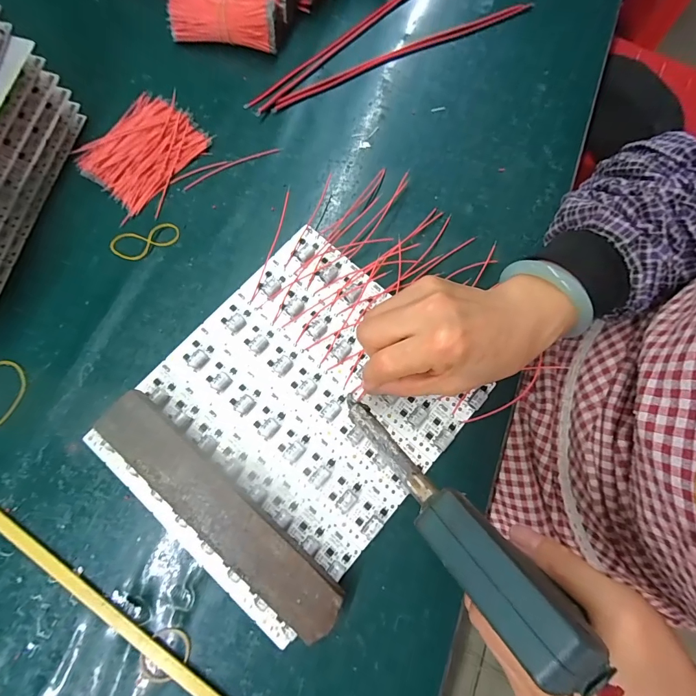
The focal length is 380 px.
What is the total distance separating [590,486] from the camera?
0.989ft

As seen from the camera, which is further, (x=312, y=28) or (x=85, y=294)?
(x=312, y=28)

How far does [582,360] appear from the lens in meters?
0.33

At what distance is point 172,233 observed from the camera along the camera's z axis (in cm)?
32.4

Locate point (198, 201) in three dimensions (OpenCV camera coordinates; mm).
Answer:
(-131, -128, 334)

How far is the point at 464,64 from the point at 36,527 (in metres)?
0.54

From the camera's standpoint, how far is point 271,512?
0.893ft

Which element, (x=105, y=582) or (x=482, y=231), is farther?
(x=482, y=231)

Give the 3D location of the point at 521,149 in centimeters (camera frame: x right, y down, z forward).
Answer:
(16.1, -18.5, 35.4)

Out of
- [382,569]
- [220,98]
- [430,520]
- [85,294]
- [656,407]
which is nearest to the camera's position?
[430,520]

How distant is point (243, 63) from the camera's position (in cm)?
37.4

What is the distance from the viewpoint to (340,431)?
28.7cm

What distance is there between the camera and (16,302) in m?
0.31

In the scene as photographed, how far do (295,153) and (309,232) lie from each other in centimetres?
8.7

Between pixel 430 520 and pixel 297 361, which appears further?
pixel 297 361

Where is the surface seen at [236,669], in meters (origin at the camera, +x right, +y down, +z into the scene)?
(-0.073, 0.212, 0.252)

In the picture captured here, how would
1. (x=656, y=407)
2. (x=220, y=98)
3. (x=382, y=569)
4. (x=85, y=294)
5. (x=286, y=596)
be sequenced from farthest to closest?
(x=220, y=98), (x=85, y=294), (x=382, y=569), (x=286, y=596), (x=656, y=407)

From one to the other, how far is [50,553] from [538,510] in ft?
1.24

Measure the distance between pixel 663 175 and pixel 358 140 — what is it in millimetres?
241

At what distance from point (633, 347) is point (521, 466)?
0.13m

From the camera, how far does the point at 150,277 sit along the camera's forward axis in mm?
314

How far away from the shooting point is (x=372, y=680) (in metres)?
0.25

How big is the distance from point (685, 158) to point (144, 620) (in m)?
0.48
